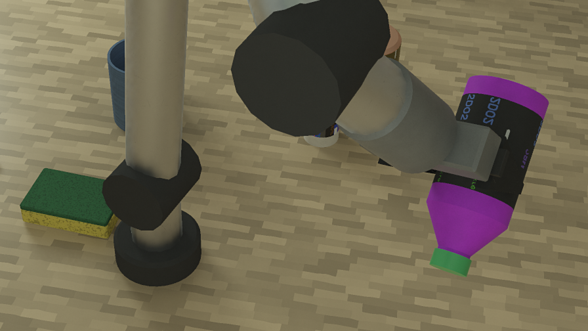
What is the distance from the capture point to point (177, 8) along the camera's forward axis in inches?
30.44

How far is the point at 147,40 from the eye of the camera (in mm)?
785

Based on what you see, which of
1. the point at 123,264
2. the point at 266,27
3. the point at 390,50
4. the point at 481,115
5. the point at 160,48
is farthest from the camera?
the point at 390,50

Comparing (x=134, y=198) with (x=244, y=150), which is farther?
(x=244, y=150)

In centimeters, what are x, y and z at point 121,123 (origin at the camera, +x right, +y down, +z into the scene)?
(-20.5, -5.0, 114.8)

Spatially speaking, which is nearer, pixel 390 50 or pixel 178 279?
pixel 178 279

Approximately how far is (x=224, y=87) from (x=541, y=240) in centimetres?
43.7

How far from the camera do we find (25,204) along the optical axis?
3.345 ft

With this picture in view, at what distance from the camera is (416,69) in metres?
1.27

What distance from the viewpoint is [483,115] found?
733mm

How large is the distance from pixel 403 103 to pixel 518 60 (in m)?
0.74

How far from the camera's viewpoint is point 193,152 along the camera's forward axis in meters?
0.94

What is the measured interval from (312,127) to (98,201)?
0.54m

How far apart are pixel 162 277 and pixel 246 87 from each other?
45.9cm

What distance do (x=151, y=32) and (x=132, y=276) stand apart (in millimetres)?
292

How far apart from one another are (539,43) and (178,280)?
637 millimetres

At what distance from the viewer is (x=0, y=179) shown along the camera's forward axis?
108.3 cm

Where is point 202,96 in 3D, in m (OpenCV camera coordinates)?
(-0.115, -0.087, 1.209)

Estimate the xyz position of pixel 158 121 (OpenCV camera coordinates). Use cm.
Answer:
(-11.9, -3.9, 84.7)

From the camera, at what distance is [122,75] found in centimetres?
109.4

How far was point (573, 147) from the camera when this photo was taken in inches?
45.76

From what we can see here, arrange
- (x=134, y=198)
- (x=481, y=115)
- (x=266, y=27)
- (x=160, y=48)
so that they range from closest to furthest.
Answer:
(x=266, y=27) < (x=481, y=115) < (x=160, y=48) < (x=134, y=198)

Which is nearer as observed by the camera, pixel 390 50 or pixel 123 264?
pixel 123 264
